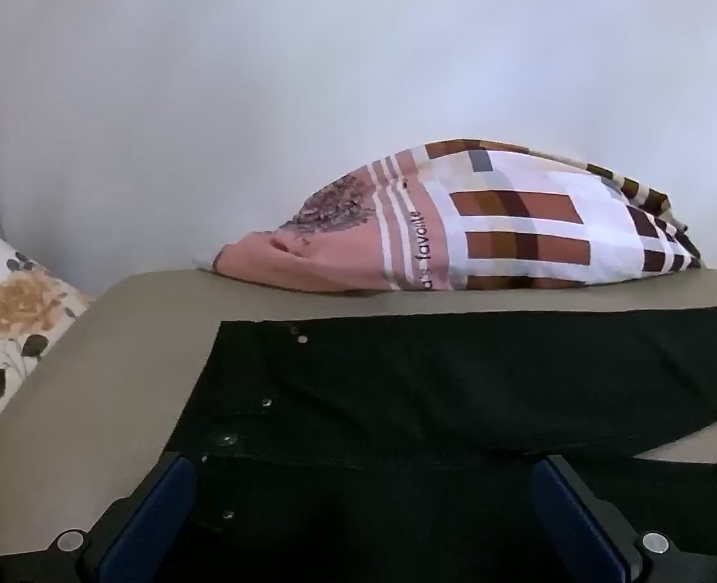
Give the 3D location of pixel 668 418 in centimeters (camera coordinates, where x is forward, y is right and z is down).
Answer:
(27.6, 29.6, 10.9)

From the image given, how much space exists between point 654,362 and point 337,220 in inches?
17.60

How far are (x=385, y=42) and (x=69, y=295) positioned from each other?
2.194 feet

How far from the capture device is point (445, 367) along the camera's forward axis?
14.47 inches

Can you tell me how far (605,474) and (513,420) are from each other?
92mm

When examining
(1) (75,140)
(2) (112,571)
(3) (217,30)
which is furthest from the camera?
(1) (75,140)

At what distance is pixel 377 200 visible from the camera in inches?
22.43

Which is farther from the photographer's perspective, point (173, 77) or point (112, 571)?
point (173, 77)

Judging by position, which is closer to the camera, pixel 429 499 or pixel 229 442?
pixel 429 499

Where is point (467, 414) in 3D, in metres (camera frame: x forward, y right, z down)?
(0.309, 0.091, 0.101)

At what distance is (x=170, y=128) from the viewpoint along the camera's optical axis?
0.621 meters

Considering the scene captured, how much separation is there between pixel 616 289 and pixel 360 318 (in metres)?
0.364

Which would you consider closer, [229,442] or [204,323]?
[229,442]

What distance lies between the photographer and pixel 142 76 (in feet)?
1.870

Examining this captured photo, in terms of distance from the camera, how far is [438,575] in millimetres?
193

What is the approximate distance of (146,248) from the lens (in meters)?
0.745

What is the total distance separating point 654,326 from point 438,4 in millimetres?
554

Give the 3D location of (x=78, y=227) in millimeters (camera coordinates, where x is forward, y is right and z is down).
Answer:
(729, -629, -165)

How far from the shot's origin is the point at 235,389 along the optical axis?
0.358 metres

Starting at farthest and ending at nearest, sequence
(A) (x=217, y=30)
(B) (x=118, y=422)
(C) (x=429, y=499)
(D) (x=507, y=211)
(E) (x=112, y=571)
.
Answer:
(A) (x=217, y=30) > (D) (x=507, y=211) > (B) (x=118, y=422) > (C) (x=429, y=499) > (E) (x=112, y=571)

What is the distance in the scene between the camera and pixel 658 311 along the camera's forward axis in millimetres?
421

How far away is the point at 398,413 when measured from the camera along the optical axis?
0.318 meters

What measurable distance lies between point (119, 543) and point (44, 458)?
1.253 ft
